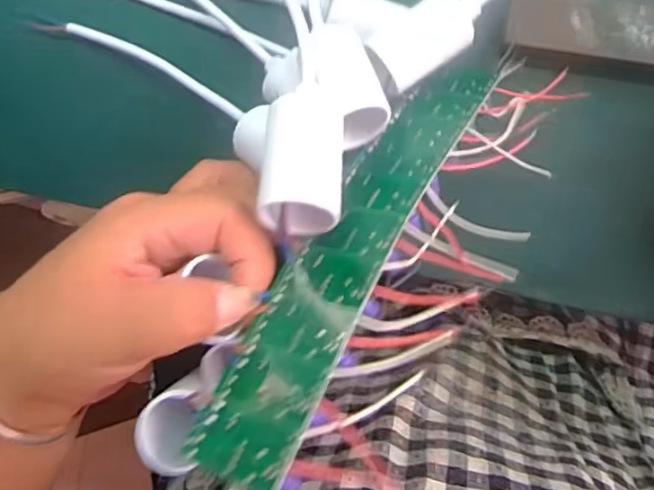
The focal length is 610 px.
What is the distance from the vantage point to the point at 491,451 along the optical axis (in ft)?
0.916

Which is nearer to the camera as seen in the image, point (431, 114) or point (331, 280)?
point (331, 280)

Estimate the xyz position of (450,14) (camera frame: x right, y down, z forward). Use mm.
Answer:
(54, -101, 263)

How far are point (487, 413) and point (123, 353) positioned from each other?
7.63 inches

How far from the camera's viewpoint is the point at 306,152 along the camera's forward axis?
0.214 meters

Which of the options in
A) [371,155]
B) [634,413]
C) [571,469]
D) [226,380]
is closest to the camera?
[226,380]

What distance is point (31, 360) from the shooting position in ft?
0.667

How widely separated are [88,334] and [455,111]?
0.555 feet

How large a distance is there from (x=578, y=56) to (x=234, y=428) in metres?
0.241

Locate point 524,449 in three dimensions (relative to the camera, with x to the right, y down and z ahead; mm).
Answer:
(95, 98, 291)

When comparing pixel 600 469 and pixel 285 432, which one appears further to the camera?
pixel 600 469

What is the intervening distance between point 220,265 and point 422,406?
13.7cm

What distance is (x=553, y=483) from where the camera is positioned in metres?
0.262

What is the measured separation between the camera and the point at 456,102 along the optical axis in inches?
10.41

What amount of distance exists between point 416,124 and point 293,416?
0.445 feet

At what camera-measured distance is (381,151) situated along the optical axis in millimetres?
250

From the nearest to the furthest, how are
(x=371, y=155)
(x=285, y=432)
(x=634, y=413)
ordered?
(x=285, y=432), (x=371, y=155), (x=634, y=413)

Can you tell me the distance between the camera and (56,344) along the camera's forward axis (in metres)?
0.202

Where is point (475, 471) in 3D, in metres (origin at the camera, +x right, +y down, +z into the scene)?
(0.064, 0.098, 0.264)

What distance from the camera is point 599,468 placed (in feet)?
0.966

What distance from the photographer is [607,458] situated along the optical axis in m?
0.315

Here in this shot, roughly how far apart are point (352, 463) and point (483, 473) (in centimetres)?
5.7
